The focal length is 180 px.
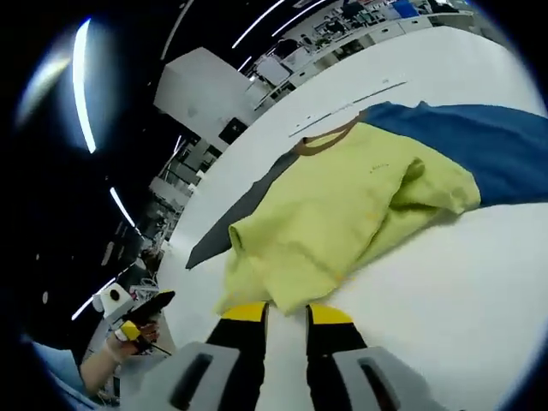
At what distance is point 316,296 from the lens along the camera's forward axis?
130mm

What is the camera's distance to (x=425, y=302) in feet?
0.257

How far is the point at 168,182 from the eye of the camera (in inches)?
189.50

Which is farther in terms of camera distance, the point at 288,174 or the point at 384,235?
the point at 288,174

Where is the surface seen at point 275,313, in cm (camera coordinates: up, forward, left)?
(-9.6, 16.5, 0.8)

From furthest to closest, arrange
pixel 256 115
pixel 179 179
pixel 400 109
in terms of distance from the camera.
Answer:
1. pixel 179 179
2. pixel 256 115
3. pixel 400 109

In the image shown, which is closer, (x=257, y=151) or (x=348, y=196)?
(x=348, y=196)

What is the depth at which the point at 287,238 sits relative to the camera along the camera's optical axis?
0.188 meters

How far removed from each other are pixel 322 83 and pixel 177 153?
18.231ft

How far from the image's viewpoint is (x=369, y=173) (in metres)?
0.163

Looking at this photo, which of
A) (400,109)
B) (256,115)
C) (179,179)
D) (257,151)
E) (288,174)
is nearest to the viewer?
(400,109)

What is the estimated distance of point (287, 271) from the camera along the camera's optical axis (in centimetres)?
16.4

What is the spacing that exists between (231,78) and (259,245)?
131.90 inches

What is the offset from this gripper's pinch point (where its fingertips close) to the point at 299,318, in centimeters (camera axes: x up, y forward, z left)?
(-3.3, 1.5, -0.3)

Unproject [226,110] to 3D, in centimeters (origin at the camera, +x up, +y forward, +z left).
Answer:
(169.5, 232.5, 88.5)

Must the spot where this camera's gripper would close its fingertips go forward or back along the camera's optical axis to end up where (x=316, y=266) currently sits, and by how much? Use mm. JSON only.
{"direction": "forward", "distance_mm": 23}

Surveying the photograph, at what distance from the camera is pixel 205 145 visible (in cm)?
318.3

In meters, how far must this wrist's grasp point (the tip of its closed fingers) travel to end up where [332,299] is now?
0.030

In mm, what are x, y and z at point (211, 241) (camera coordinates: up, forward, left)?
(-54, 421, 178)

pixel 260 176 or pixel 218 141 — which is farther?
pixel 218 141

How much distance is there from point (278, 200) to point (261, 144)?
1.243 ft

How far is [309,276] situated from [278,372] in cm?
9.8

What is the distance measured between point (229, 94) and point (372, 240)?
3070 millimetres

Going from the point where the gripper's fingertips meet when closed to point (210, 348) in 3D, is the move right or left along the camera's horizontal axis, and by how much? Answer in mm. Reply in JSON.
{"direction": "left", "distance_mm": 40}

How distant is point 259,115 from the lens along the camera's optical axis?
2495mm

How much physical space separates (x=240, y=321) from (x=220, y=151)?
3.458 metres

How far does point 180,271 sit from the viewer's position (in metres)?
0.545
